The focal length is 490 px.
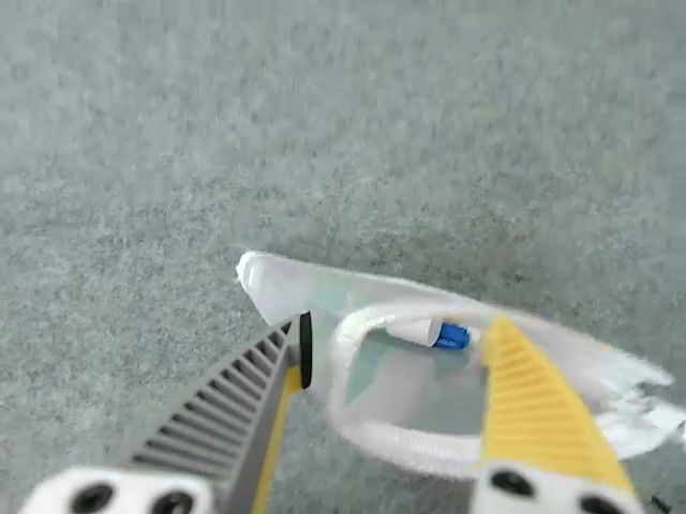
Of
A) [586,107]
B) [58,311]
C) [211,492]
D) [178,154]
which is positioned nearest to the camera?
[211,492]

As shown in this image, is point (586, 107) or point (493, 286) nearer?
point (493, 286)

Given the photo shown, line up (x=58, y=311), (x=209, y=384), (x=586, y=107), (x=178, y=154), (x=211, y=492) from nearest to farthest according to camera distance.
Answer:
(x=211, y=492), (x=209, y=384), (x=58, y=311), (x=178, y=154), (x=586, y=107)

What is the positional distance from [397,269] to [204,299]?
13.2 centimetres

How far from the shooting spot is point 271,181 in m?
0.34

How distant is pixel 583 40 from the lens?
415 mm

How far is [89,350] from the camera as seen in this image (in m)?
0.30

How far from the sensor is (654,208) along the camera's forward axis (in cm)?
38.8

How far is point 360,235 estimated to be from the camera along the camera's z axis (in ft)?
1.12

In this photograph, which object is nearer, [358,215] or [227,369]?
[227,369]

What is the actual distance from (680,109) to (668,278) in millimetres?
152

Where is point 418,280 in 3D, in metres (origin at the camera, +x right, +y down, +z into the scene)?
(0.061, 0.020, 0.342)

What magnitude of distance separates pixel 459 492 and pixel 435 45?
32.7 centimetres

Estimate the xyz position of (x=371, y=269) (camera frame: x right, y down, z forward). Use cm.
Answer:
(2.7, 1.2, 33.7)

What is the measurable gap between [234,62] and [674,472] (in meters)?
0.43

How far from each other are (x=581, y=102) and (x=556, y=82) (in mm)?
25

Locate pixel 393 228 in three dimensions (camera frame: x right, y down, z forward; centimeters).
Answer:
(4.4, -1.7, 34.8)

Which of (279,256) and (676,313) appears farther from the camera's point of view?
(676,313)

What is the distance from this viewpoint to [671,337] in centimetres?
36.4

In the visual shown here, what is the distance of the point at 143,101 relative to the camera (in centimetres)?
34.1

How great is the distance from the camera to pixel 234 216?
332mm

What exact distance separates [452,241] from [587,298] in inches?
4.27

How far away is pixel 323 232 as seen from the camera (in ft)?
1.11
